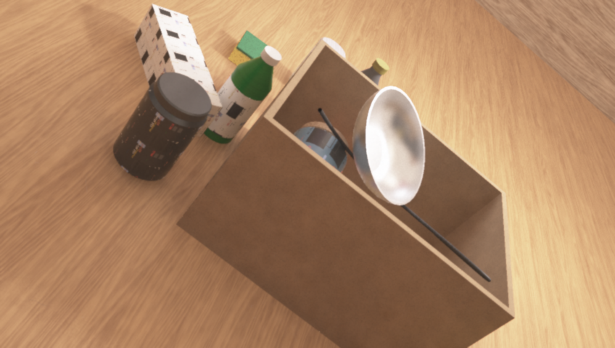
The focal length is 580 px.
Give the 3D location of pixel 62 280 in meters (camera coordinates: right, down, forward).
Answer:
(-0.269, 0.116, 0.633)

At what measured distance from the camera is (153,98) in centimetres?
73.0

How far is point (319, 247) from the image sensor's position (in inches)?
29.30

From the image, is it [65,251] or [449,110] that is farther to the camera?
[449,110]

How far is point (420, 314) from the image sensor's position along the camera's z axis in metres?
0.76

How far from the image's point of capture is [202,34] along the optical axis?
115.2cm

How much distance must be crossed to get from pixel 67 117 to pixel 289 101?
355 mm

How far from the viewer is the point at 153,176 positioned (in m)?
0.80

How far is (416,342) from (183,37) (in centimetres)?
60.3

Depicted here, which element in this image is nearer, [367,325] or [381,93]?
[367,325]

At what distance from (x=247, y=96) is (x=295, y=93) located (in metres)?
0.10

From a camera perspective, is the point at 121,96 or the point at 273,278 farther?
the point at 121,96

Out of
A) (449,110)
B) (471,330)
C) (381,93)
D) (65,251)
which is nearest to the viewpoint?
(65,251)

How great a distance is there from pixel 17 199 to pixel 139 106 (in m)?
0.18

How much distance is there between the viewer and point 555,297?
1.36 meters

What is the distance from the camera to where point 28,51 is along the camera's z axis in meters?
0.83

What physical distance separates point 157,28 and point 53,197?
368 millimetres

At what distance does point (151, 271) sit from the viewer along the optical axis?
2.336ft

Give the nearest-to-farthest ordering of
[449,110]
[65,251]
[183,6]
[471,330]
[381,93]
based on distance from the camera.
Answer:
[65,251]
[471,330]
[381,93]
[183,6]
[449,110]

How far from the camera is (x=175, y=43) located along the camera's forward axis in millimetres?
932

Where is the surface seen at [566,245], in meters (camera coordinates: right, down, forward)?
(0.722, 0.199, 1.616)

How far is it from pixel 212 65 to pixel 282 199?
18.54 inches

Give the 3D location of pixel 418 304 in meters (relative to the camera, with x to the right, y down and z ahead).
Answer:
(0.144, 0.170, 0.750)
